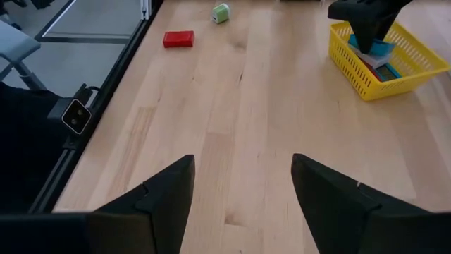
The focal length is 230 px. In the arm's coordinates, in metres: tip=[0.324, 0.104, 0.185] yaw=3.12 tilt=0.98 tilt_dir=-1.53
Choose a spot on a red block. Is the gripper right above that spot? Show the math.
Red block: pixel (177, 39)
Spot straight below the gripper: (248, 239)
Gap right in the picture ≈ -0.125 m
Gap up in the picture ≈ 0.375 m
Picture right, in the arm's axes = (cos(yaw), sin(yaw)) = (cos(3.12), sin(3.12)) = (-1.000, 0.022)
Picture up, in the arm's axes = (-sin(yaw), cos(yaw)) = (-0.022, -1.000)
Move = gap right × picture right + gap up × picture up = -0.125 × (-1.000, 0.022) + 0.375 × (-0.022, -1.000) = (0.117, -0.378) m
New position = tip + move = (0.324, 0.104) + (0.117, -0.378) = (0.441, -0.274) m
Length of the move = √(0.117² + (-0.378)²) = 0.396 m
Lined up (within 0.02 m)? 0.396 ≥ 0.02, so no
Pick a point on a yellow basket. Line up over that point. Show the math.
Yellow basket: pixel (417, 63)
Spot straight below the gripper: (248, 239)
Gap right in the picture ≈ 0.287 m
Gap up in the picture ≈ 0.249 m
Picture right, in the arm's axes = (cos(yaw), sin(yaw)) = (cos(3.12), sin(3.12)) = (-1.000, 0.022)
Picture up, in the arm's axes = (-sin(yaw), cos(yaw)) = (-0.022, -1.000)
Move = gap right × picture right + gap up × picture up = 0.287 × (-1.000, 0.022) + 0.249 × (-0.022, -1.000) = (-0.292, -0.243) m
New position = tip + move = (0.324, 0.104) + (-0.292, -0.243) = (0.032, -0.139) m
Length of the move = √((-0.292)² + (-0.243)²) = 0.380 m
Lined up before moving (within 0.02 m)? 0.380 ≥ 0.02, so no
